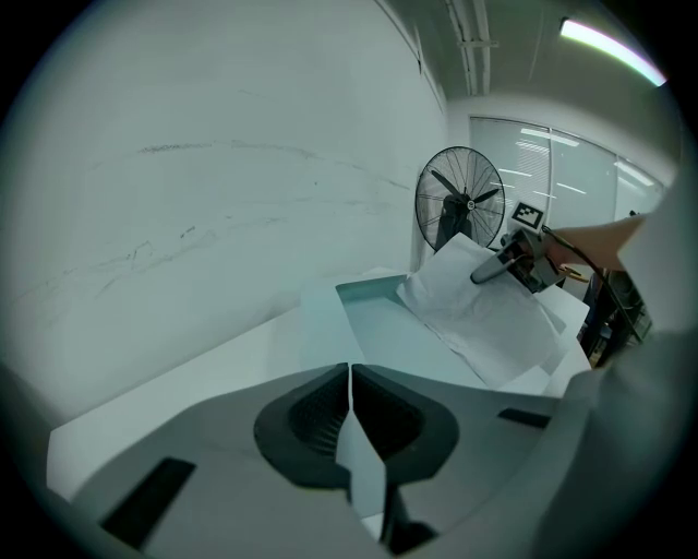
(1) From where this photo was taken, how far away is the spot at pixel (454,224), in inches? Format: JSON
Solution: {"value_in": 42.4}
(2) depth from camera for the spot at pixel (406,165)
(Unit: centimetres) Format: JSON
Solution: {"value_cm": 72.1}
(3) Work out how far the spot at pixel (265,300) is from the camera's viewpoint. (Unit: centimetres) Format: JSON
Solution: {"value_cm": 33.4}
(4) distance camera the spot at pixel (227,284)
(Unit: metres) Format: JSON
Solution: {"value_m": 0.263}
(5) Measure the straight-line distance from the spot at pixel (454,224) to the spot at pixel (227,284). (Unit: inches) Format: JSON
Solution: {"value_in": 54.0}
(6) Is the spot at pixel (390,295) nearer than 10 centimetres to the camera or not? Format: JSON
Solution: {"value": false}
